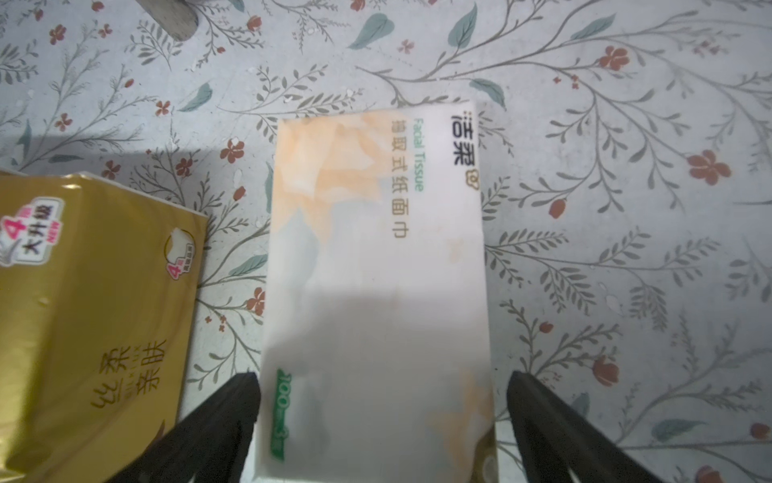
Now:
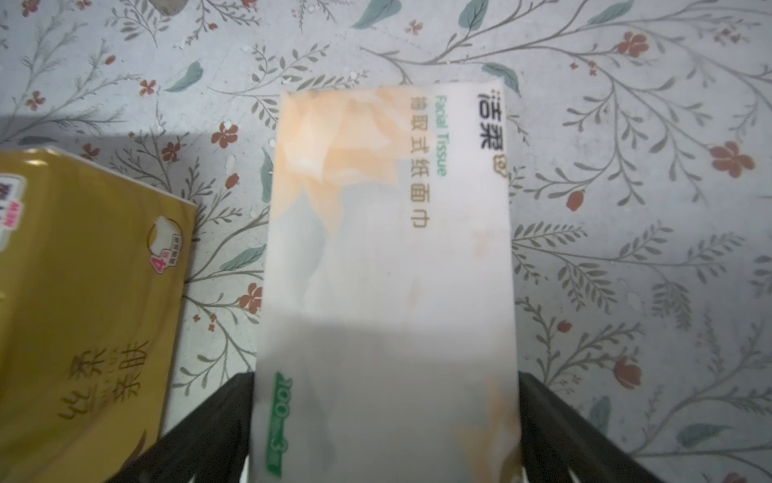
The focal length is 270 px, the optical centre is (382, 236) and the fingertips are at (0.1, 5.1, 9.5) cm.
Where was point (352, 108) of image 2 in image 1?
[340, 133]
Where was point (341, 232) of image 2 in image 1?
[333, 245]
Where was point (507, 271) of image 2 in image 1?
[479, 276]
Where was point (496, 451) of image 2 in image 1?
[470, 434]
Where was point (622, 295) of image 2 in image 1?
[601, 297]
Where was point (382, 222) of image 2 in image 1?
[367, 234]
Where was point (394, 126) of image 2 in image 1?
[376, 148]
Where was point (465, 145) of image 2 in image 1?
[440, 162]
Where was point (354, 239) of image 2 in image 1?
[343, 251]
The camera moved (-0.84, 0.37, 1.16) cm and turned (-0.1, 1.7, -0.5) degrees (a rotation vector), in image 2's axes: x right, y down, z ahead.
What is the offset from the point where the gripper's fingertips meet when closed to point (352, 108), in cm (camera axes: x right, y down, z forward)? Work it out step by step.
Same point in image 1: (340, 133)
Lens distortion: small
Corrected for the turn = (340, 133) rotated by (0.1, -1.7, 0.5) degrees = (333, 132)
Parallax in y = 132 − 108 = 24 px
Pixels from centre = 132 − 236 = -104 px
Depth = (focal length × move down − pixels from centre × move ahead) ÷ parallax = (270 × 0.37 − (-104) × 1.16) ÷ 24 = (99.9 − (-120.64)) ÷ 24 = 220.54 ÷ 24 = 9.2 cm
Right of the camera ≈ -1.0 cm
Down from the camera ≈ -4.1 cm
From the fingertips = (right, down, depth) − fingertips = (-1.0, -4.1, 9.2) − (0.1, 5.1, 9.5) = (-1.1, -9.2, -0.3) cm
Between the fingers? no
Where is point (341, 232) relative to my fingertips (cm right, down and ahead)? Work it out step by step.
Same point in image 1: (333, 245)
Lens distortion: small
Corrected for the turn = (333, 245) rotated by (0.1, -1.7, 0.5) degrees = (325, 244)
Parallax in x = 325 − 341 = -16 px
Pixels from centre = 325 − 382 = -57 px
Depth = (focal length × move right − pixels from centre × move ahead) ÷ parallax = (270 × (-0.84) − (-57) × 1.16) ÷ (-16) = (-226.8 − (-66.12)) ÷ (-16) = -160.68 ÷ (-16) = 10.0 cm
Right of the camera = (x − centre x) × depth ÷ focal length = (341 − 382) × 10.0 ÷ 270 = -1.5 cm
Down from the camera = (y − centre y) × depth ÷ focal length = (232 − 236) × 10.0 ÷ 270 = -0.1 cm
From the fingertips = (right, down, depth) − fingertips = (-1.5, -0.1, 10.0) − (0.1, 5.1, 9.5) = (-1.6, -5.2, 0.5) cm
Between the fingers? no
